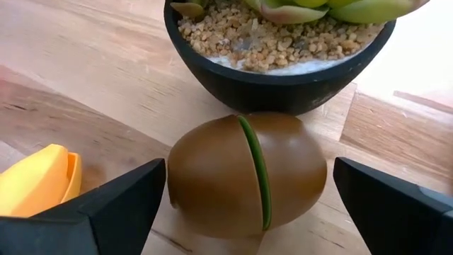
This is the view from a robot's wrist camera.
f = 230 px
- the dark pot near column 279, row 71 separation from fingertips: 1.9 inches
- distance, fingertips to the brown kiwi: 1.3 inches
